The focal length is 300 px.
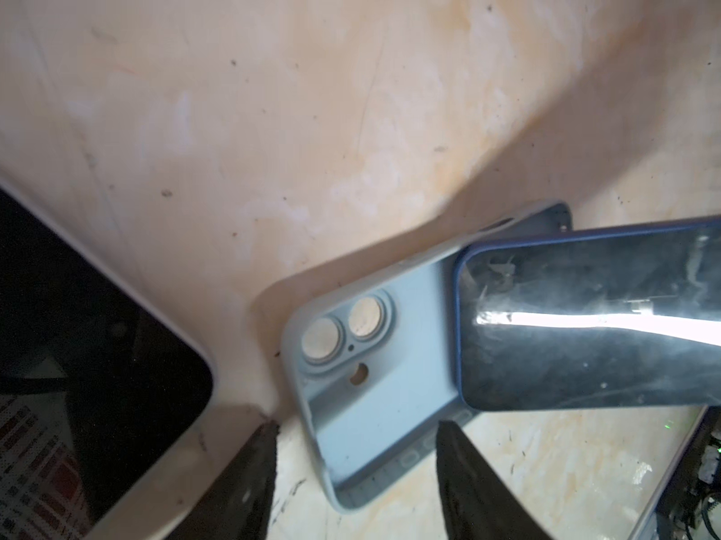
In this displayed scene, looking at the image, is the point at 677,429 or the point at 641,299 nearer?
the point at 641,299

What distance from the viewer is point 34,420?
0.063 meters

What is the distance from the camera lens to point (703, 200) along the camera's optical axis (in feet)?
0.863

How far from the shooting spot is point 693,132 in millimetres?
234

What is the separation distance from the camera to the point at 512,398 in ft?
0.408

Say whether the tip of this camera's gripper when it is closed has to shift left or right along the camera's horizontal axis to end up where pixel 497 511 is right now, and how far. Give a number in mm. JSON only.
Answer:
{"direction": "right", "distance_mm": 29}

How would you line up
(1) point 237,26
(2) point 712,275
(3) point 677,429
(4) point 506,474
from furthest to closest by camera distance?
(3) point 677,429 > (4) point 506,474 > (2) point 712,275 > (1) point 237,26

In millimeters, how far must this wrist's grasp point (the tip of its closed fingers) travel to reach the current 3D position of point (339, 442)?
19

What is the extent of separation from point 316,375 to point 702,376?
0.144 m

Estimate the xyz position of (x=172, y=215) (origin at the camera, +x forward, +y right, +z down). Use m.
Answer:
(0.078, -0.048, -0.013)

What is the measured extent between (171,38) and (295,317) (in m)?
0.075

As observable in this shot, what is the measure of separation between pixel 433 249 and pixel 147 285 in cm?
9.4

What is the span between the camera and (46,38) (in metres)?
0.063

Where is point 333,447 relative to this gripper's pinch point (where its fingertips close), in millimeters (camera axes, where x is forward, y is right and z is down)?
(15, -8, 9)

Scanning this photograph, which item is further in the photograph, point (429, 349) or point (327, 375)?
point (429, 349)

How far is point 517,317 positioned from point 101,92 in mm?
137

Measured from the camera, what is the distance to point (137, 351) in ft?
0.227

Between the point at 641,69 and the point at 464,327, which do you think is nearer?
the point at 464,327

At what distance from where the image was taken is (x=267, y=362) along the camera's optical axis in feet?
0.312

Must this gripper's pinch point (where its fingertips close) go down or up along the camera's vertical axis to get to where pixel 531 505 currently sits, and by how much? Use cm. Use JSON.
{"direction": "down", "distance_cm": 8.3}

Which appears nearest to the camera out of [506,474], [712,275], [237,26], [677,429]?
[237,26]

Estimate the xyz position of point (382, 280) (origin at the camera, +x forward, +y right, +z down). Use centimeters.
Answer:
(10.7, 0.8, 0.3)

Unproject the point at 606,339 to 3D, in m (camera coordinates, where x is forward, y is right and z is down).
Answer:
(0.114, 0.091, 0.024)

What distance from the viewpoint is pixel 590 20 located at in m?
0.153

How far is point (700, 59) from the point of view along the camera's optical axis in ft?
0.736

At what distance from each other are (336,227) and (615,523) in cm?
34.1

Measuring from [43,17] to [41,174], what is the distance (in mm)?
30
